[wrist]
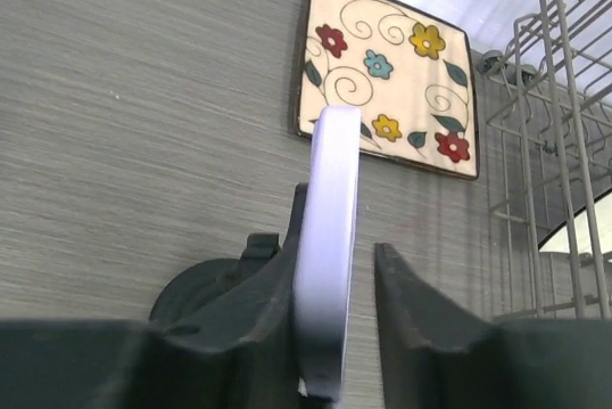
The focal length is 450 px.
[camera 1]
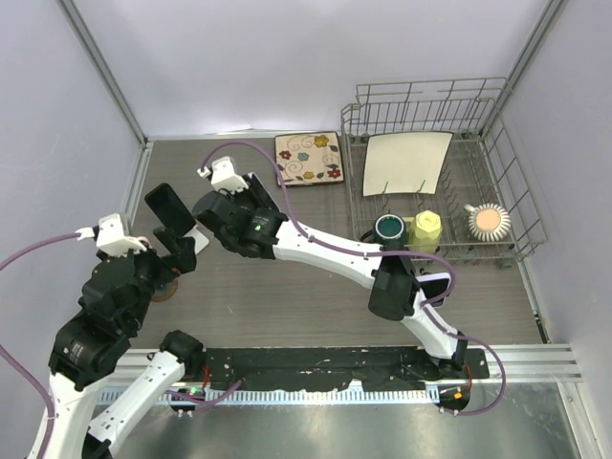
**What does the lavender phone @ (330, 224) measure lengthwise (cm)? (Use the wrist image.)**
7.9

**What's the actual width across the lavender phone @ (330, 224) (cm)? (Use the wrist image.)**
1.3

